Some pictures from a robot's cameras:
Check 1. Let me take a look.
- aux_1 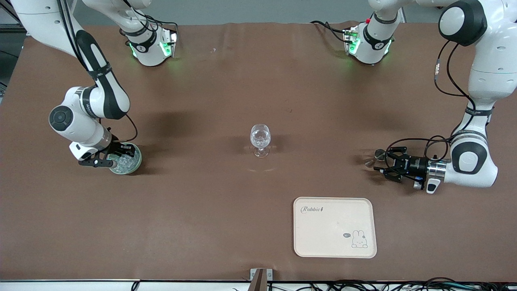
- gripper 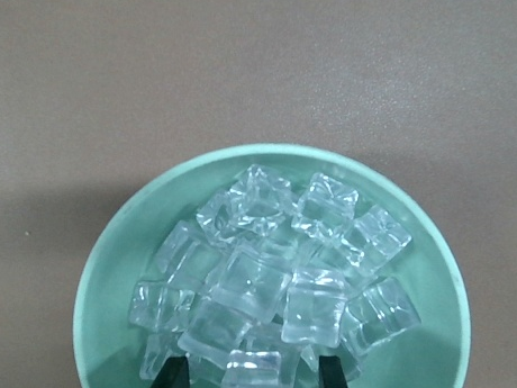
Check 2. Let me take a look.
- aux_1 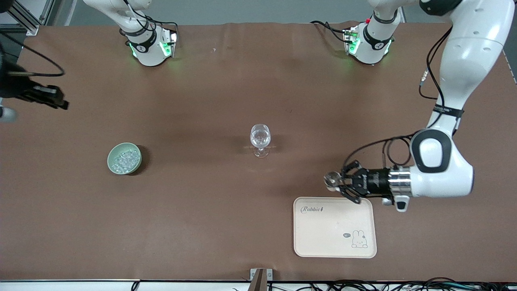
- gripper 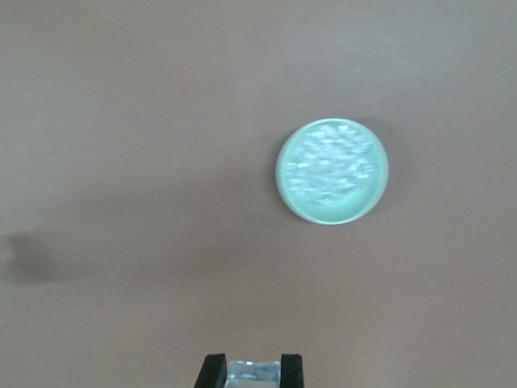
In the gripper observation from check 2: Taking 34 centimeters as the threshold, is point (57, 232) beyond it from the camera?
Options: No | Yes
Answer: Yes
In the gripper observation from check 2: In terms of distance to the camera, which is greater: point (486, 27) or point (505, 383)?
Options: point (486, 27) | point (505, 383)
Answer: point (505, 383)
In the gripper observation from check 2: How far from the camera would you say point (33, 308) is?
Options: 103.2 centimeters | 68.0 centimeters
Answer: 68.0 centimeters
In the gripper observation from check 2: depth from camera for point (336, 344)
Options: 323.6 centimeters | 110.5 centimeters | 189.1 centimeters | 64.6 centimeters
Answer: 64.6 centimeters
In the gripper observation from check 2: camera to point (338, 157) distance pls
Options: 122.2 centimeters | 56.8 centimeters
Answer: 56.8 centimeters
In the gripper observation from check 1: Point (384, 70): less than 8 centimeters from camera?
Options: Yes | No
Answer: No
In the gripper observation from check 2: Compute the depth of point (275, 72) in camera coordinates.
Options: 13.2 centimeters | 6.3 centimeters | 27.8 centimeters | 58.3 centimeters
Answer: 58.3 centimeters
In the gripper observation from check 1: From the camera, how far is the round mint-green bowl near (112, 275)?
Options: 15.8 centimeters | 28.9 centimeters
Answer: 15.8 centimeters
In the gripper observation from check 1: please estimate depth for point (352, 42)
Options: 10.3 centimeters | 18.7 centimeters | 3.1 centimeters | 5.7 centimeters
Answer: 18.7 centimeters
